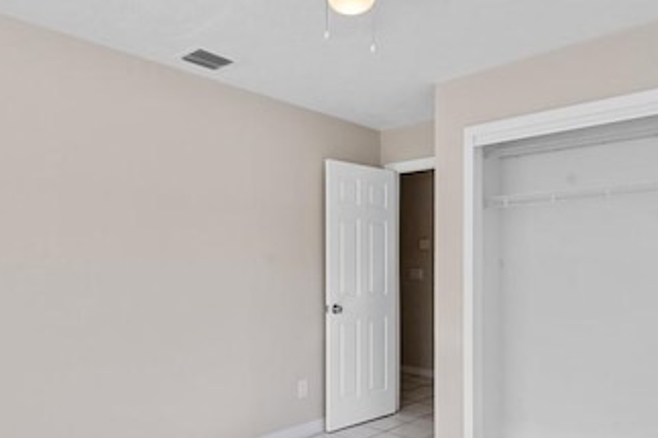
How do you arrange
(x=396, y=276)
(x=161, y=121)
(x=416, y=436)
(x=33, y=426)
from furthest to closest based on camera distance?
(x=396, y=276)
(x=416, y=436)
(x=161, y=121)
(x=33, y=426)

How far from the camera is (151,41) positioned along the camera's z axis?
117 inches

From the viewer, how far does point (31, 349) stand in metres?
2.59

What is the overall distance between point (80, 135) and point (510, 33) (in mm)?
2334

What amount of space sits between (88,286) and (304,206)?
1716 millimetres

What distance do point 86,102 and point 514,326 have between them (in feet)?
10.2

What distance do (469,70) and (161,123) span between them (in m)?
1.91

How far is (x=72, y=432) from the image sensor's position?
268 cm

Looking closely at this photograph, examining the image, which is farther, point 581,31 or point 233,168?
point 233,168

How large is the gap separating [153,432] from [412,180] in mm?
4381

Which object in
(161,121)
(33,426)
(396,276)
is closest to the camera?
(33,426)

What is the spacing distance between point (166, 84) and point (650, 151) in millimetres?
2952

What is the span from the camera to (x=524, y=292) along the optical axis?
3.75m

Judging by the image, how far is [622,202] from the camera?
3.38m

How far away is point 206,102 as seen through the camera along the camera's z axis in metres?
3.48

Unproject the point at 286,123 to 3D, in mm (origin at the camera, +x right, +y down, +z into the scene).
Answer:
(-320, -678, 3973)

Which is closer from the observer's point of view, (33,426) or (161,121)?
(33,426)

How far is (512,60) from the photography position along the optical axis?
3247 mm

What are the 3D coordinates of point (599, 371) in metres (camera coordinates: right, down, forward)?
(1.75, 1.00, 3.37)

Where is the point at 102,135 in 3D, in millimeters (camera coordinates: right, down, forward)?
(-1249, -444, 2965)

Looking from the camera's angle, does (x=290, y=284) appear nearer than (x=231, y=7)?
No

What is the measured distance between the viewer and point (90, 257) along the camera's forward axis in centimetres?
285

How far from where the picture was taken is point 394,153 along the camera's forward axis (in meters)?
4.68
